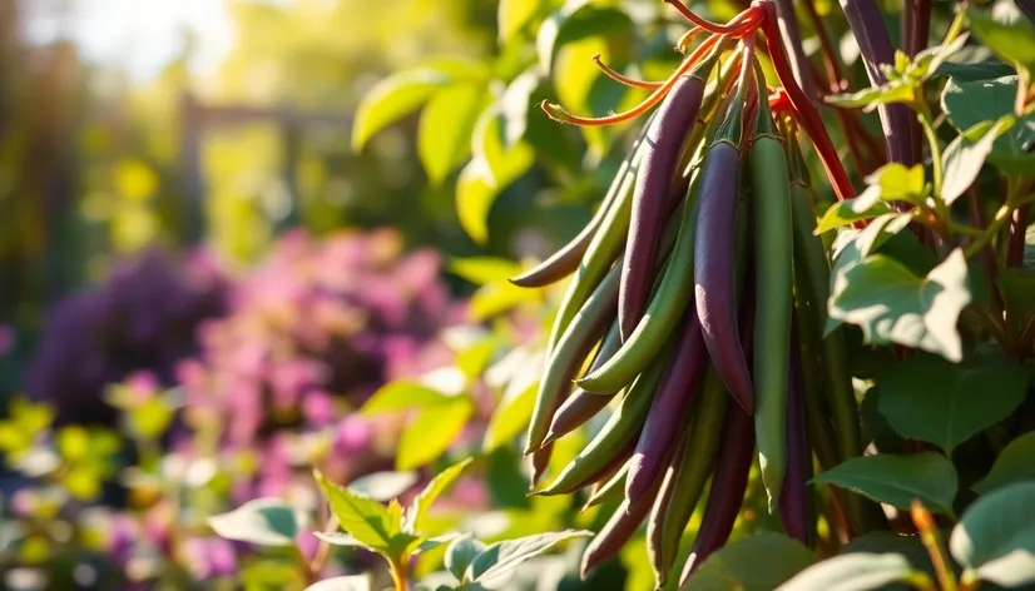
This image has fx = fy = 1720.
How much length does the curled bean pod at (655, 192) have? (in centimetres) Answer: 10.4 centimetres
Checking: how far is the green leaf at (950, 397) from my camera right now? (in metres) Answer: 0.634 metres
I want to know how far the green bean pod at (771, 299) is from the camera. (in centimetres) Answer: 59.7 centimetres
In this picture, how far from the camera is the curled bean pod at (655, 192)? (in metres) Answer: 0.611 metres
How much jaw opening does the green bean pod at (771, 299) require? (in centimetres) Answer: 1.2 centimetres
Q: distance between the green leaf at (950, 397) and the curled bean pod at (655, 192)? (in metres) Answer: 0.135 metres
